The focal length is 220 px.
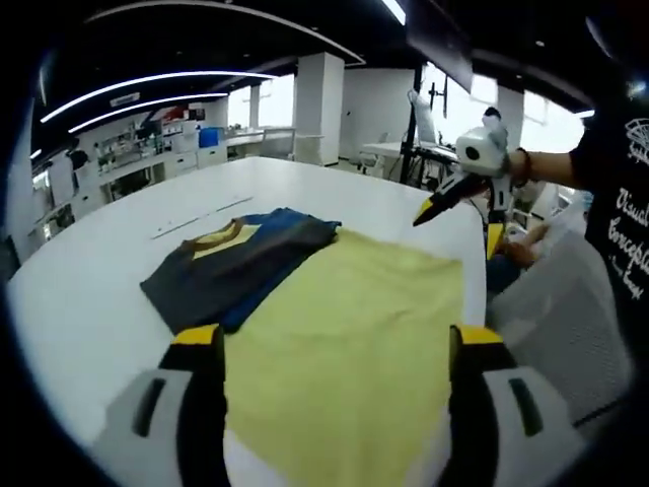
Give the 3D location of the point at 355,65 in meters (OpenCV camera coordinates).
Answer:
(0.522, -4.239, 3.917)

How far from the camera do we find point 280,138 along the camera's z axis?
256.1 cm

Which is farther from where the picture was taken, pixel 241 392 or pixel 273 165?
pixel 273 165

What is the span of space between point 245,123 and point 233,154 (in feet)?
12.114

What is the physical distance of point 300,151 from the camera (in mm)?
4082

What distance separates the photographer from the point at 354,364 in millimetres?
182

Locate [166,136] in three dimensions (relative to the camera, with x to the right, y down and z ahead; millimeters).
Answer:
(-4448, -2754, 3893)

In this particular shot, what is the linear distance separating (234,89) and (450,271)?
796.6 centimetres

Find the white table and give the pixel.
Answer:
[90, 294]

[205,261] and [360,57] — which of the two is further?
[360,57]

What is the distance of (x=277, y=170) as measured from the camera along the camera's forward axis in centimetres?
83.6

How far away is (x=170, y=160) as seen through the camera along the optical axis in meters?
1.653

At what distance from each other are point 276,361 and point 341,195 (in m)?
0.492

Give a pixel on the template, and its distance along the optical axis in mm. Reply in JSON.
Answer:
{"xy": [350, 335], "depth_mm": 212}

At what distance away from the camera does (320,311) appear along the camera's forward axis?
0.785 ft

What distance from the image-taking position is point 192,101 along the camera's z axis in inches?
182.88

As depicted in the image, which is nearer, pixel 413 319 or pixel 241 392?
pixel 241 392

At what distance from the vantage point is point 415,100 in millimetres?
696

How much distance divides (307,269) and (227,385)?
192 millimetres
